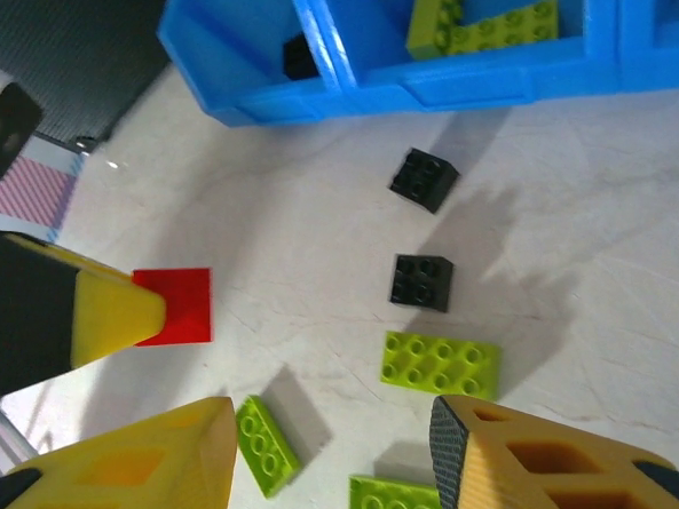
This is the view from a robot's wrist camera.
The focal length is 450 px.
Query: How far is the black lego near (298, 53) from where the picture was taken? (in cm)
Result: ~37.3 cm.
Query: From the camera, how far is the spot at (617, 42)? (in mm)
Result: ~199 mm.
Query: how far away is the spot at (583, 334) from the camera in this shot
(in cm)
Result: ~23.3 cm.
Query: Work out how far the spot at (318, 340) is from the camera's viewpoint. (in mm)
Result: ~325 mm.
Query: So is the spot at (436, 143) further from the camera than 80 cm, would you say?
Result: No.
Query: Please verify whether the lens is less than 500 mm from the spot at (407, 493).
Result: Yes.
